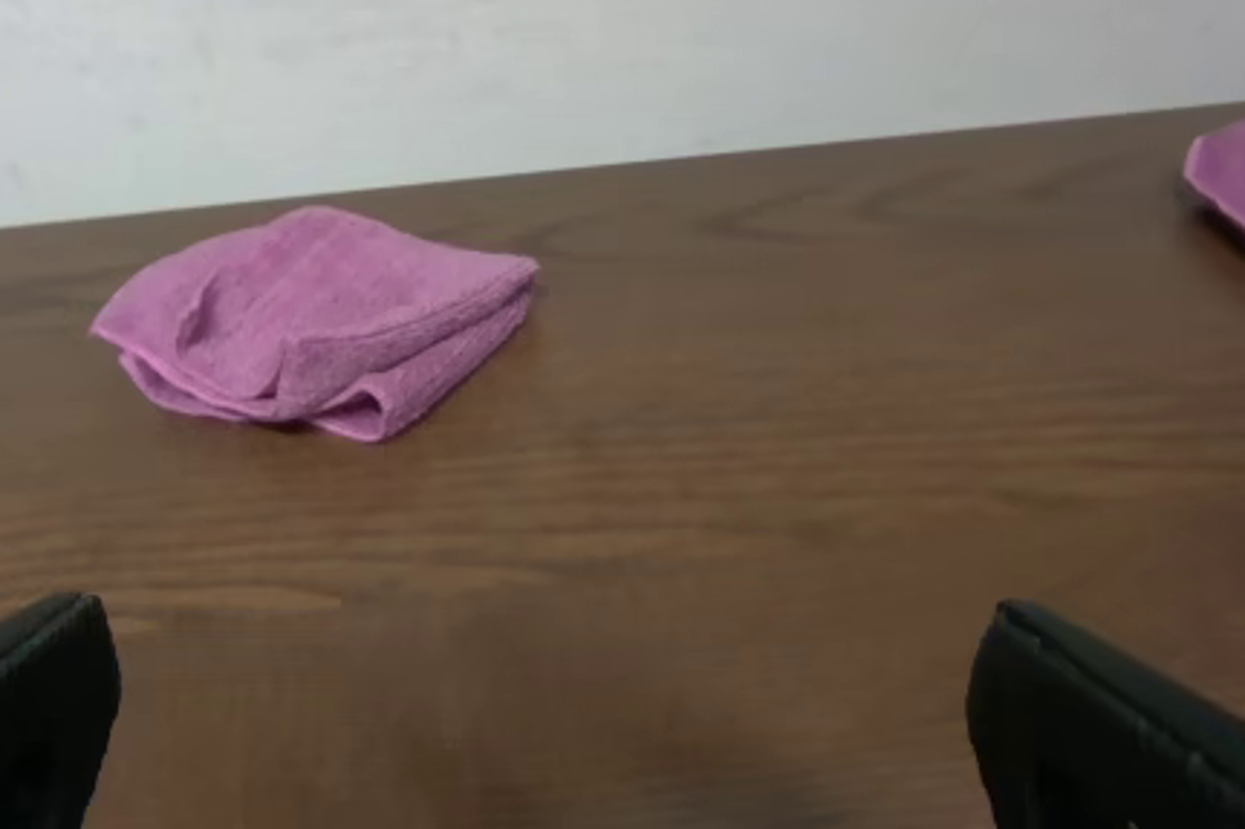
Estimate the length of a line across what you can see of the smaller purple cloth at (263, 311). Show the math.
Real span: about 18.0 cm
Edge pixels: (119, 290), (496, 347)
Span in pixels = sqrt((496 - 119)^2 + (347 - 290)^2) = 381 px
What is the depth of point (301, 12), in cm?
59.8
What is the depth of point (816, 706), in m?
0.28
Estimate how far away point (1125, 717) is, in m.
0.07
